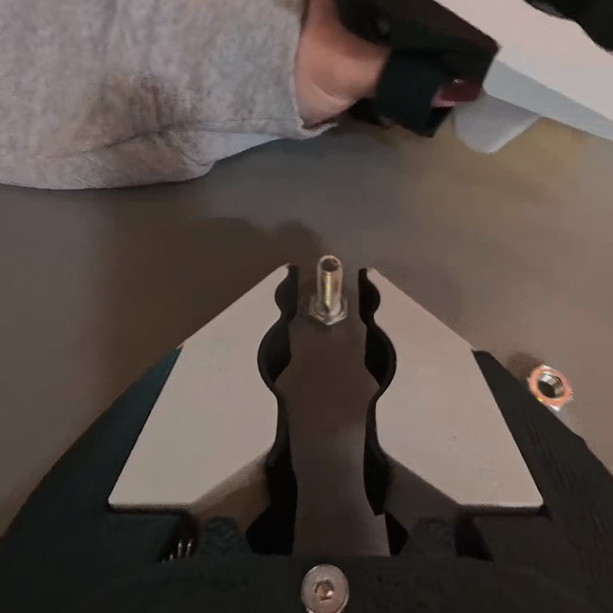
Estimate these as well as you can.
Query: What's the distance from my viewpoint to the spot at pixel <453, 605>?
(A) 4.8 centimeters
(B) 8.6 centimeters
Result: (A)
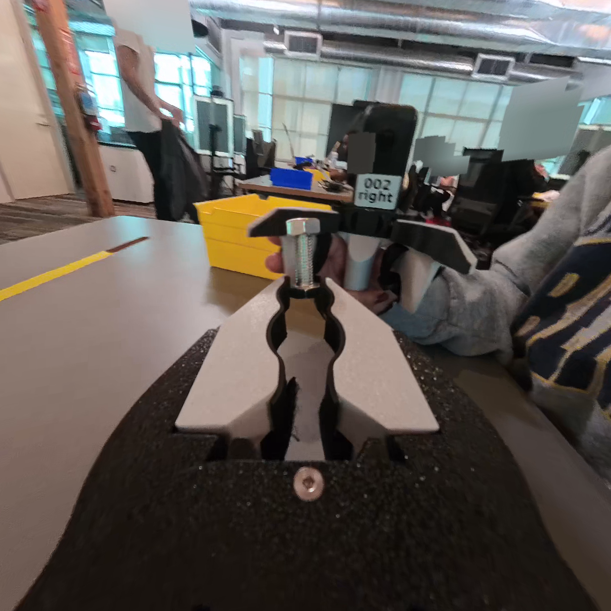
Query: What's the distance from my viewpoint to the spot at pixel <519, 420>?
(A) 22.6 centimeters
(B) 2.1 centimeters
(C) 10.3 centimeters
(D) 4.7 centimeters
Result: (A)
